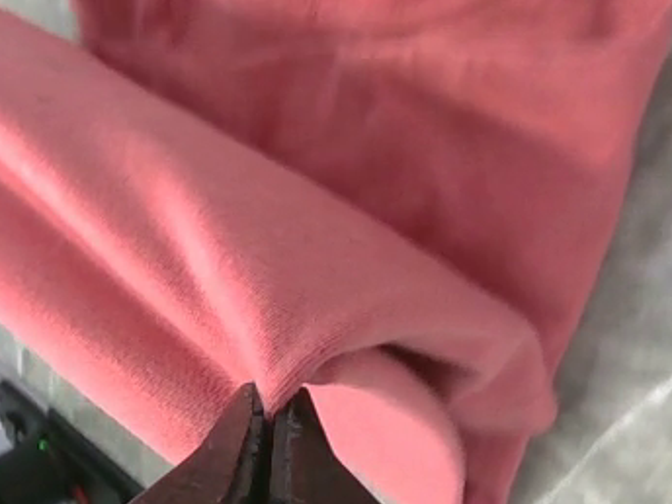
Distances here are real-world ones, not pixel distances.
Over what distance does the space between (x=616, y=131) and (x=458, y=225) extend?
0.192 feet

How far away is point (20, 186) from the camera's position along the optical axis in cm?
17.7

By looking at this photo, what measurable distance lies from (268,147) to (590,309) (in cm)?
13.0

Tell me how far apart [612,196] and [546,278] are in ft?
0.103

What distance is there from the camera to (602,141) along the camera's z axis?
207mm

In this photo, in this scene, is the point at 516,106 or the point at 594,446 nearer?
the point at 516,106

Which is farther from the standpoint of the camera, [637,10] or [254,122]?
[254,122]

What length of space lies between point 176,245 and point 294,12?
13.6cm

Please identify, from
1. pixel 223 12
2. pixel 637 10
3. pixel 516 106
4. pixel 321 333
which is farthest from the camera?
pixel 223 12

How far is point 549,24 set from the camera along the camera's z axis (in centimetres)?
21.2

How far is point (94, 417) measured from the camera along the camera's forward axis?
554mm

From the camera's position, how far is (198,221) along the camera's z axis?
0.159 meters

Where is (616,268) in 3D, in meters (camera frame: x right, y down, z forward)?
(0.082, 0.005, 0.228)

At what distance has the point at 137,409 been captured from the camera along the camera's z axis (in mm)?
155

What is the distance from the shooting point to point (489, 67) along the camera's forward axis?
0.224 metres

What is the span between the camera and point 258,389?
133 mm

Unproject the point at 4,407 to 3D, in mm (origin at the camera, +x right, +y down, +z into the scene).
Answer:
(-293, 137, 658)

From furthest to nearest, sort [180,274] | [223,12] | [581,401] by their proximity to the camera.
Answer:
[223,12], [581,401], [180,274]

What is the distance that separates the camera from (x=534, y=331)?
0.716 feet

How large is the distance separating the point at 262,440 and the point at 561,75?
0.141 meters

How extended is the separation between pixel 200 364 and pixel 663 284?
0.137 m

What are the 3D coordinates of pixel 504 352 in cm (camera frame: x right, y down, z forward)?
(4.4, 2.7, 20.2)

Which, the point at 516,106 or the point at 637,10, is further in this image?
the point at 516,106
